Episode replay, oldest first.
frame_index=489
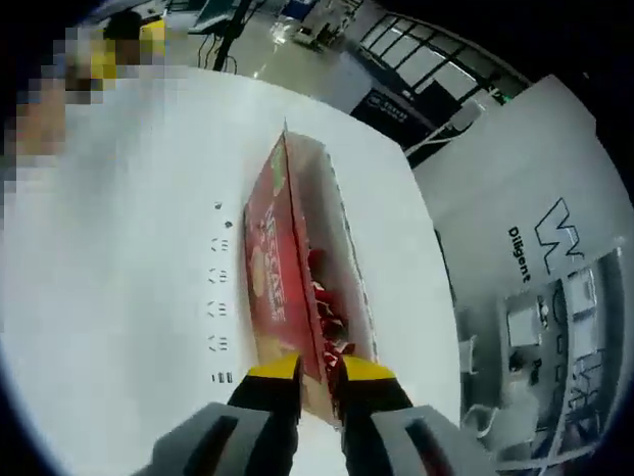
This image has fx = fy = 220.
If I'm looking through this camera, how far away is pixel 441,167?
~2.06 meters.
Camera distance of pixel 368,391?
~0.07 meters.
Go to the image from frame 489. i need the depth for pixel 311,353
~0.12 meters.
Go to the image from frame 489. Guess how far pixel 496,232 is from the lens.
~1.57 meters.
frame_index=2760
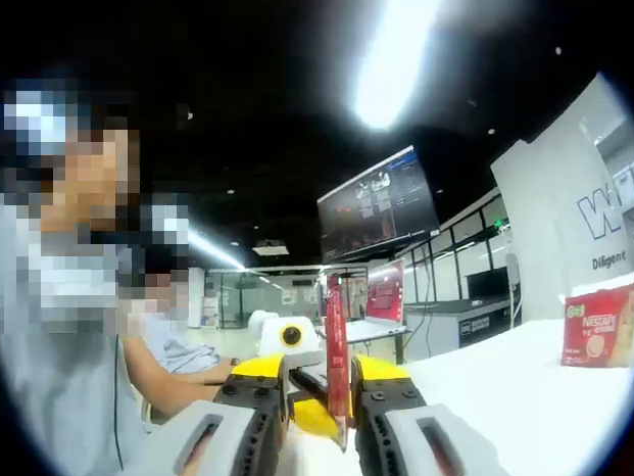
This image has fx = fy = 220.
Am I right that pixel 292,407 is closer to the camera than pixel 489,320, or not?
Yes.
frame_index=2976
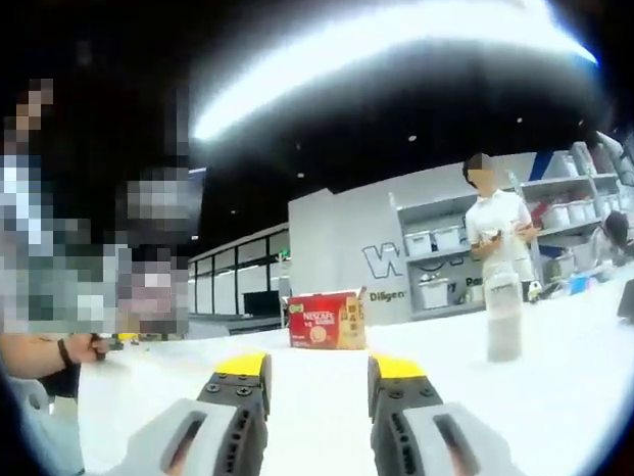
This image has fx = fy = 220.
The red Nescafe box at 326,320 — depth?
~0.60 meters.
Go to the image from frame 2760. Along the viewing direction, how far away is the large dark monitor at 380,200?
~0.82 meters.
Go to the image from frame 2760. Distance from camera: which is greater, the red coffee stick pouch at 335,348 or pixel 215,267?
Pixel 215,267.
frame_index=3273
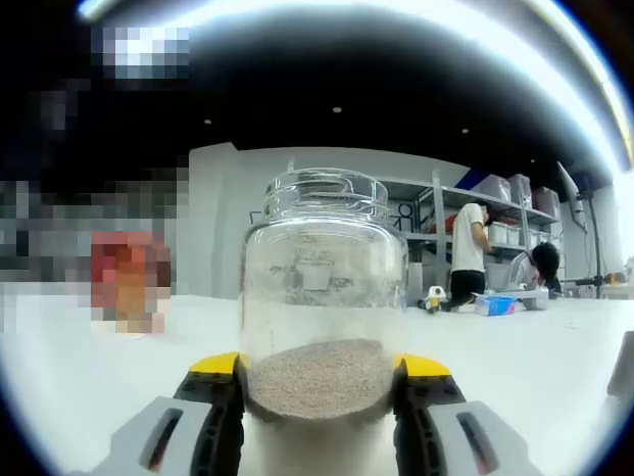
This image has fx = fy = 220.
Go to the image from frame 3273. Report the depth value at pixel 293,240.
~0.07 meters.
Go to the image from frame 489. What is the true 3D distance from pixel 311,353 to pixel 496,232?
~2.28 meters.
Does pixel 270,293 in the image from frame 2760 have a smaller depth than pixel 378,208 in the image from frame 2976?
No.
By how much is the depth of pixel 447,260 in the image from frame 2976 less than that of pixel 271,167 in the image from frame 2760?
0.36 meters.
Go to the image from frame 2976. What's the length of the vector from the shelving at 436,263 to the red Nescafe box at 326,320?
~2.30 meters.
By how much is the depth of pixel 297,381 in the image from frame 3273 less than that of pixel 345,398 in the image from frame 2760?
0.06 meters.
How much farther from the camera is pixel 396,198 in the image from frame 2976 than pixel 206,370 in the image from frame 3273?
2.79 meters.
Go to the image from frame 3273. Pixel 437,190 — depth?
~1.91 meters.
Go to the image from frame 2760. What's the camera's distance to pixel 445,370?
~0.46 meters.
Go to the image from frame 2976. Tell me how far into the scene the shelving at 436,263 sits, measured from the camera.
~2.38 meters.
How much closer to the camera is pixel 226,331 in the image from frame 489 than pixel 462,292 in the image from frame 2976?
1.89 meters.
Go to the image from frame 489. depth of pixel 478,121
~1.56 meters.
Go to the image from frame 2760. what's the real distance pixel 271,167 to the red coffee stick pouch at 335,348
~2.80 meters.
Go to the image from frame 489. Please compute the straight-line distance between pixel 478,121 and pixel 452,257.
~1.56 meters.
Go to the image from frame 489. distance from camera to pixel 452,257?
~1.99 meters.
